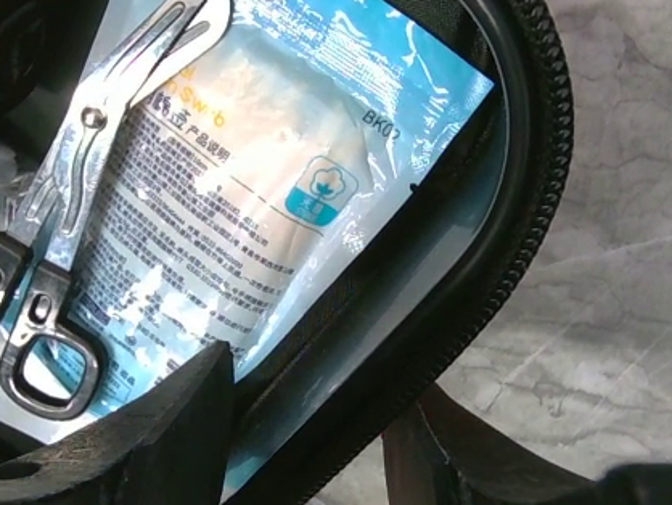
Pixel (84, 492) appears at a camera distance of 6.3cm.
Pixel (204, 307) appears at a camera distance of 17.4cm.
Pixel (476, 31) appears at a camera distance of 14.2cm.
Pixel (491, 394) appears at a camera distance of 19.6cm.
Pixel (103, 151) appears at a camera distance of 17.0cm.
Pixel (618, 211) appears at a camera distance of 16.7cm.
